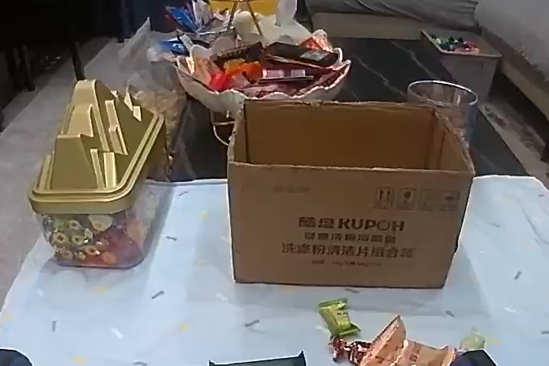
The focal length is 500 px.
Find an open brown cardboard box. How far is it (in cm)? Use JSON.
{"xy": [346, 192], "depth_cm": 44.9}
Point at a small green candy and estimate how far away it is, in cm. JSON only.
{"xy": [337, 317], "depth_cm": 47.5}
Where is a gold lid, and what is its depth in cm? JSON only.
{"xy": [100, 179], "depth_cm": 51.4}
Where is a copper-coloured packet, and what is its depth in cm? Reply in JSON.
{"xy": [406, 363], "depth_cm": 39.8}
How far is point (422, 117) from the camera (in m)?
0.544
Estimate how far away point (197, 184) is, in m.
0.701
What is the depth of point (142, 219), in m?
0.581
